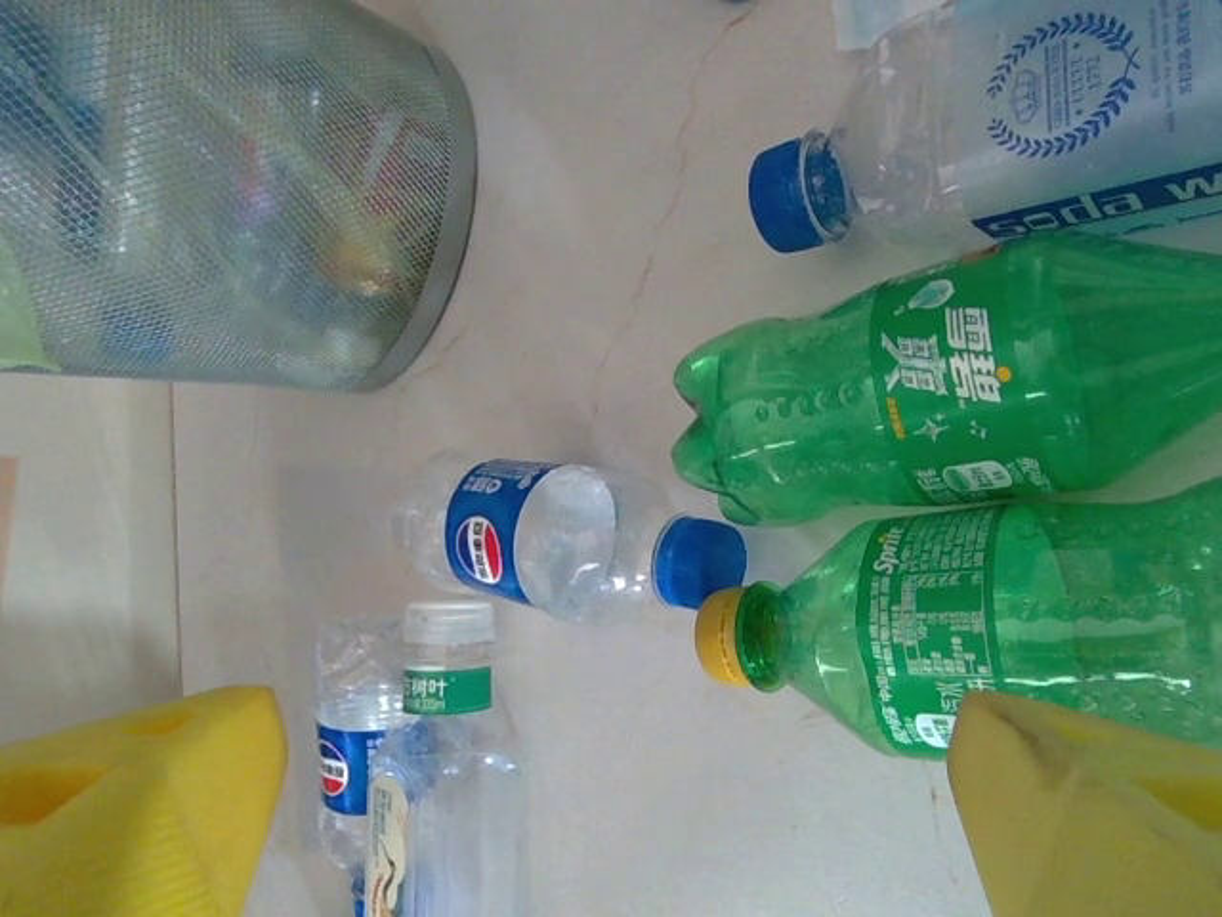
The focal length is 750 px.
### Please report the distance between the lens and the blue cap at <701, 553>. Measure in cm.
23.9 centimeters.

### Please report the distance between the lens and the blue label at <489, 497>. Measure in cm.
28.6 centimeters.

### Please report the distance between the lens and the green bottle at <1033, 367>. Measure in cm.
15.4 centimeters.

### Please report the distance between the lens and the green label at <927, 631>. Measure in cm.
16.5 centimeters.

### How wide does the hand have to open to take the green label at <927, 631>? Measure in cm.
3.0 centimeters.

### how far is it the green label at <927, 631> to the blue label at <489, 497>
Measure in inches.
6.7 inches.

